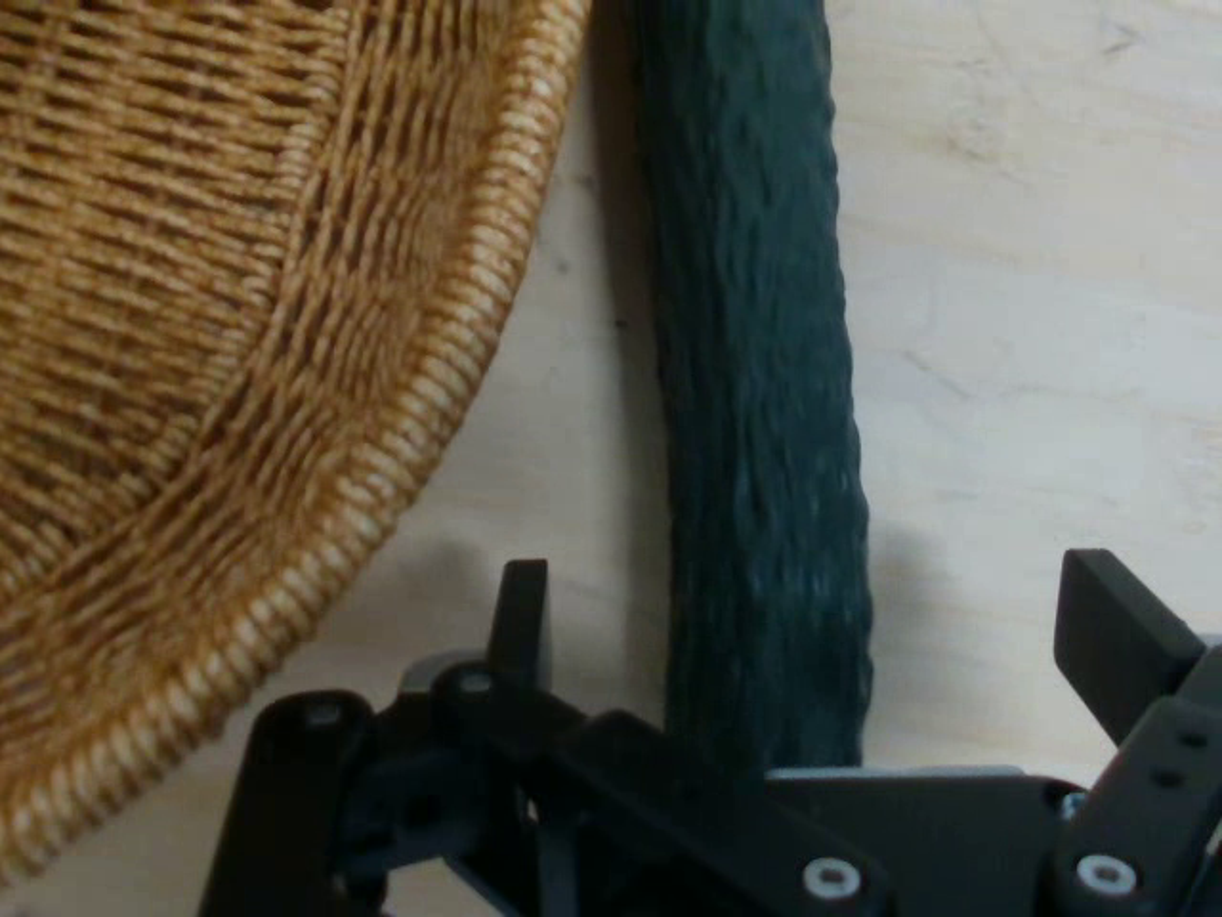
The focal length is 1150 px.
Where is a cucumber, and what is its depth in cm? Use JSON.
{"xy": [757, 344], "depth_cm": 20.3}
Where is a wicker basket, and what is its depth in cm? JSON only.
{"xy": [230, 344], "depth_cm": 21.3}
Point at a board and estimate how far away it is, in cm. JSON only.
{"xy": [1032, 289], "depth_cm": 24.9}
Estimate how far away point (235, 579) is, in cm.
19.3
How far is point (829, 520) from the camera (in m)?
0.199
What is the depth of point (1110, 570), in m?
0.174
